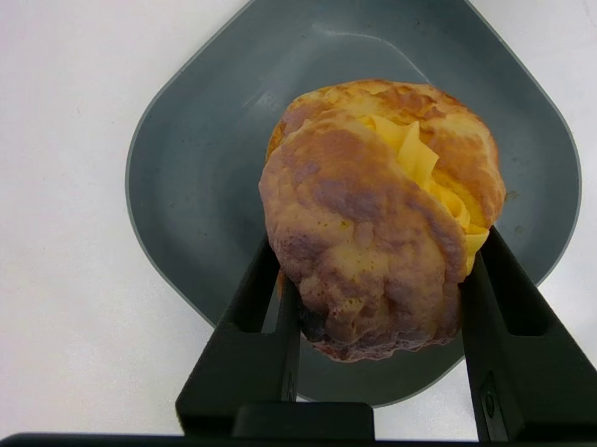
Operator: am i right that the point at x=66, y=247 is further from camera than the bun at x=374, y=218
Reply YES or NO.
Robot: YES
Operator: how far away is the point at x=98, y=139 from the camera in this shot
[m] Number only.
Robot: 0.158
Operator: What's the depth to the point at x=40, y=317, in m? Number only.
Robot: 0.164
Operator: Between the point at x=312, y=77 and the point at x=495, y=275, which is further from where the shot was taken?
Robot: point at x=312, y=77
Operator: How far apart, point to point, are the bun at x=374, y=218 and the point at x=312, y=77, in m? Number only.
Robot: 0.081
Operator: In this picture, how far from the camera is the point at x=101, y=262, in m? Number only.
Robot: 0.162
Operator: Estimate, in the real 3D scene, the distance from the point at x=495, y=275 to the point at x=101, y=262. [m] Number only.
Robot: 0.140
Operator: How far is it from the point at x=558, y=123 over to the point at x=98, y=139, in m? Number only.
Robot: 0.169
